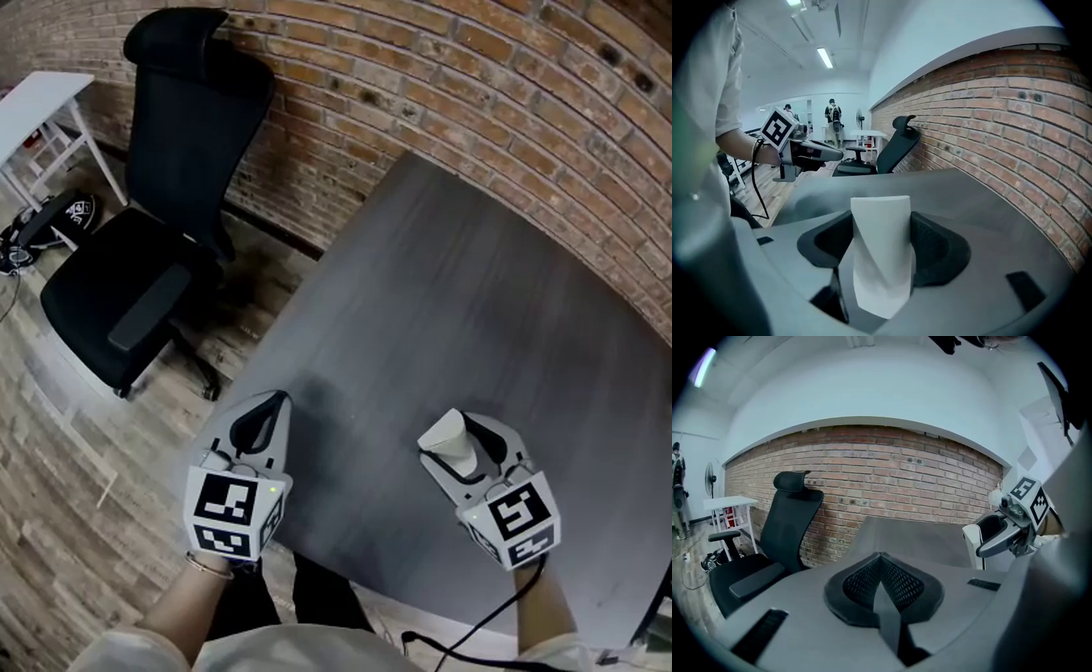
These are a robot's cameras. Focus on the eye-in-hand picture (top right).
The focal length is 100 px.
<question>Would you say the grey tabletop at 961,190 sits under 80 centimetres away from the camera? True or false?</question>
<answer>True</answer>
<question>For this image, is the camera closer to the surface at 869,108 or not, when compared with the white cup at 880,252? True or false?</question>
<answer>False</answer>
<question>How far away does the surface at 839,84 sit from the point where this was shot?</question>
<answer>305.6 centimetres</answer>
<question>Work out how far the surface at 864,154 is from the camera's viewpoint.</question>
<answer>265.1 centimetres</answer>
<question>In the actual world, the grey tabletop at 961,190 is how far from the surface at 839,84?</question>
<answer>472.2 centimetres</answer>
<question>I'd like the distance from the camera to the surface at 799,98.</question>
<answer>280.1 centimetres</answer>
